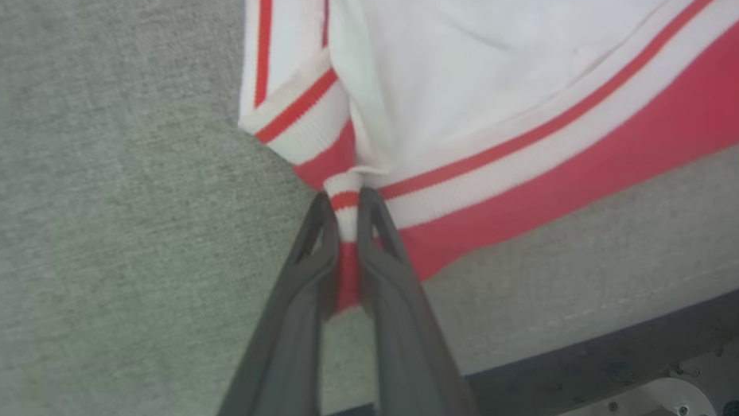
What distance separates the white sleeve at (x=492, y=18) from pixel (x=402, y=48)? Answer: 0.026 m
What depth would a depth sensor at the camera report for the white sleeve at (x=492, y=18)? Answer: 0.099 m
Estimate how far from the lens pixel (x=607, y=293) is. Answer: 0.120 m
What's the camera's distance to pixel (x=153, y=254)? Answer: 0.102 m
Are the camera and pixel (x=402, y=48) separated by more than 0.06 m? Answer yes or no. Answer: Yes
